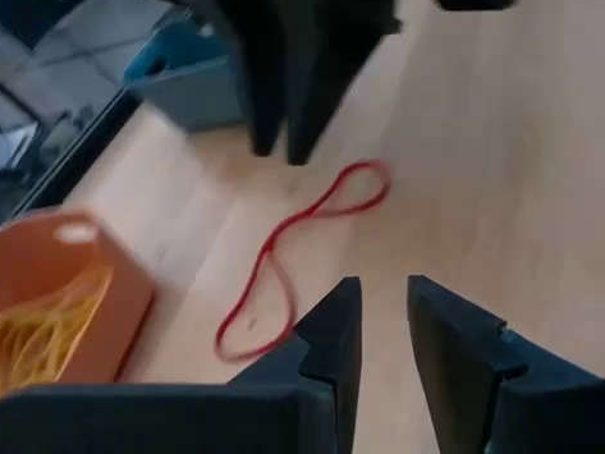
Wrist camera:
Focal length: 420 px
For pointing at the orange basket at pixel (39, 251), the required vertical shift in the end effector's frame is down.
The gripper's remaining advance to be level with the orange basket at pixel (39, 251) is 14.6 cm.
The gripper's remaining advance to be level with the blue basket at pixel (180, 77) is 22.2 cm.
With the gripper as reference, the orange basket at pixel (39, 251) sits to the left.
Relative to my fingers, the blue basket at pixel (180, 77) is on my left.
